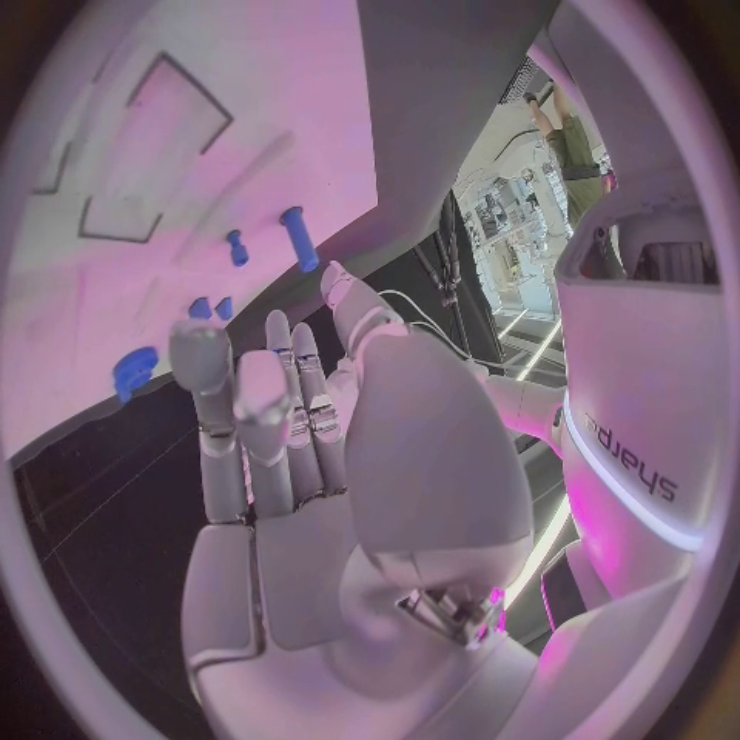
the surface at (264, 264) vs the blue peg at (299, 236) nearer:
blue peg at (299, 236)
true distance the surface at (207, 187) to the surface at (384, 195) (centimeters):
20
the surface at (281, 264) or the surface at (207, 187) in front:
surface at (207, 187)
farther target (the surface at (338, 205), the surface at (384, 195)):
surface at (384, 195)
